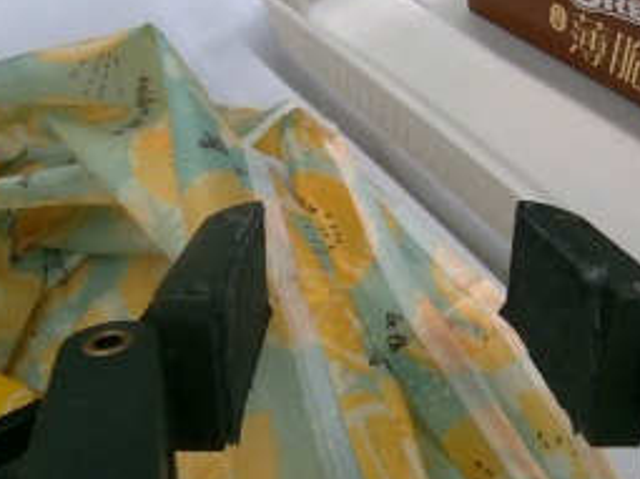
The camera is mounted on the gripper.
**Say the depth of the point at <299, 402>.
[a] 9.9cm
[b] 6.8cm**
[a] 9.9cm

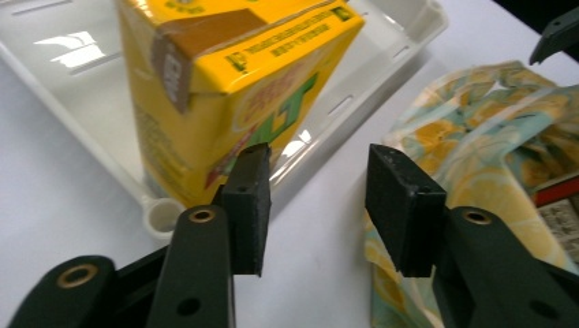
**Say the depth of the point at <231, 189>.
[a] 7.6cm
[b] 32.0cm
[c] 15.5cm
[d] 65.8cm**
[a] 7.6cm

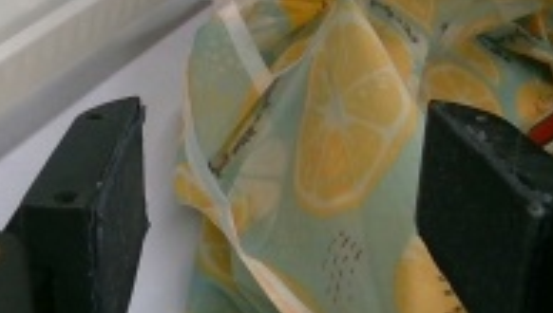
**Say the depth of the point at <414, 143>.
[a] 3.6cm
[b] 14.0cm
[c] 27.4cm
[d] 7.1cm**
[b] 14.0cm

